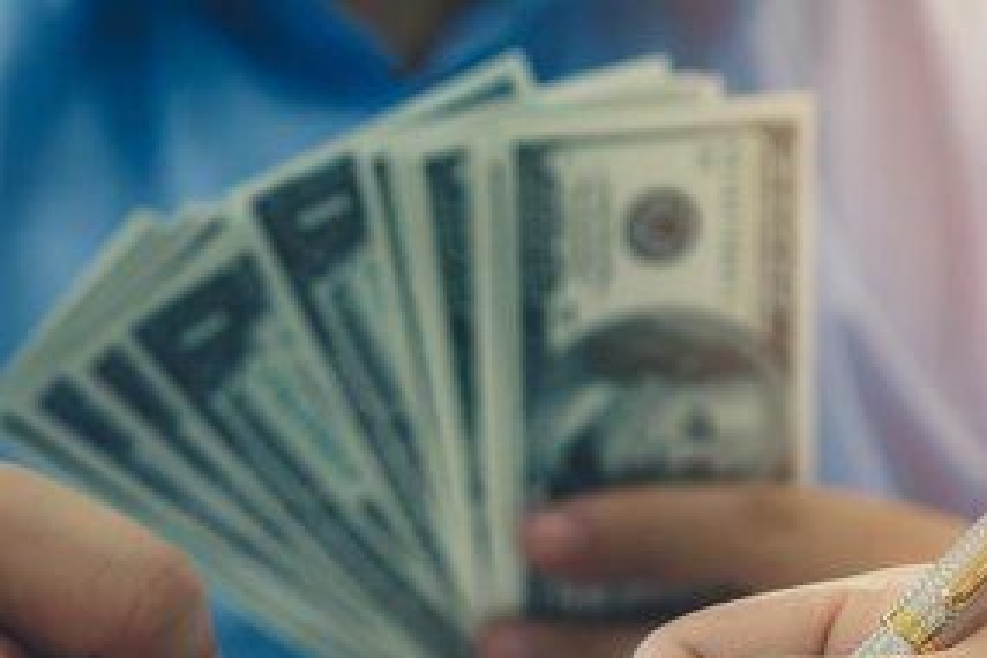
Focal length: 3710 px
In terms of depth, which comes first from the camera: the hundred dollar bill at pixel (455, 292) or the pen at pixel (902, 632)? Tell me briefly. The pen is nearer.
